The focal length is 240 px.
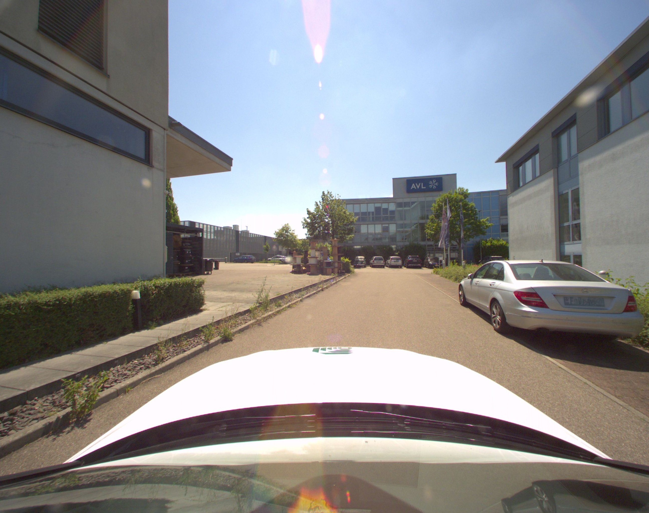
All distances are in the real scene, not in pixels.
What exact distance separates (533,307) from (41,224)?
8405mm

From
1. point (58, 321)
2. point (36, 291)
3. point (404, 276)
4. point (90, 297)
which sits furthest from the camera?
point (404, 276)

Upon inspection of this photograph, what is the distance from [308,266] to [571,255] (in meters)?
16.8

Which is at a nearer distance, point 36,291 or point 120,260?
point 36,291

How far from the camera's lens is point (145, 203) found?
5.95m

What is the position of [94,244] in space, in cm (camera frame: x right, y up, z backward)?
(-470, 20, -488)

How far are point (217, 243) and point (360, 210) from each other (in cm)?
3921

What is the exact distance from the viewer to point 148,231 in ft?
19.8

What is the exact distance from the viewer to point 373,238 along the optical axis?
4164cm

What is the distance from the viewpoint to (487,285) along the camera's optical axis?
5.45 m

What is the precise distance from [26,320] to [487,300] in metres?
7.90

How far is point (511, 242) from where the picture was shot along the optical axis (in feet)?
60.6

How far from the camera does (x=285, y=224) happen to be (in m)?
42.1

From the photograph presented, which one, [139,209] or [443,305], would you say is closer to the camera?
[139,209]

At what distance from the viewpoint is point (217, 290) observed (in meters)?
10.3

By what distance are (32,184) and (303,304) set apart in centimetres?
641

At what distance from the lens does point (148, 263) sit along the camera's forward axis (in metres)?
6.02

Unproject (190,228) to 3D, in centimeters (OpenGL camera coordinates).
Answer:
(-1009, 188, -1772)

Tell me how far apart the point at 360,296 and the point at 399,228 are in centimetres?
3399

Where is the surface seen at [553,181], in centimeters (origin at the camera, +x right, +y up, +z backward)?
(1230, 397, -1332)

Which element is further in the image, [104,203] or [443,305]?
[443,305]

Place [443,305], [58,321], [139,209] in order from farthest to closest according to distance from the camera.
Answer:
[443,305] → [139,209] → [58,321]

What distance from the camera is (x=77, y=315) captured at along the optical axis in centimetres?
363
